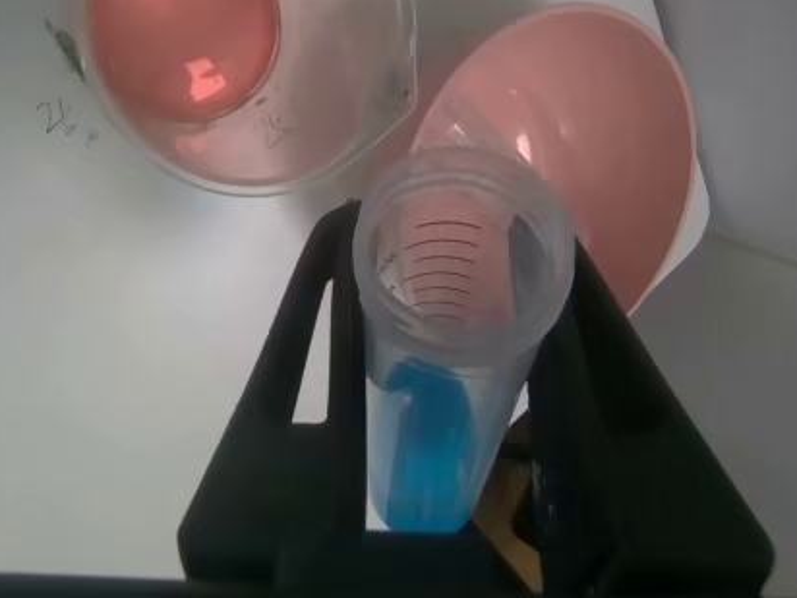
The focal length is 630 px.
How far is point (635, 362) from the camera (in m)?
0.086
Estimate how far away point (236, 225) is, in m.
0.265
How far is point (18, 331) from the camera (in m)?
0.238
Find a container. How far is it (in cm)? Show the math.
Location: (235, 35)
Endpoints: (80, 48), (413, 48)
Size in the image = 413 - 80 = 333 px
Physical size ~ 13.2 cm
Distance = focal length * physical size / size in the image = 630 * 13.2 / 333 = 25.0 cm
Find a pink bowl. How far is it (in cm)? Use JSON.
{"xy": [587, 122], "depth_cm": 28.8}
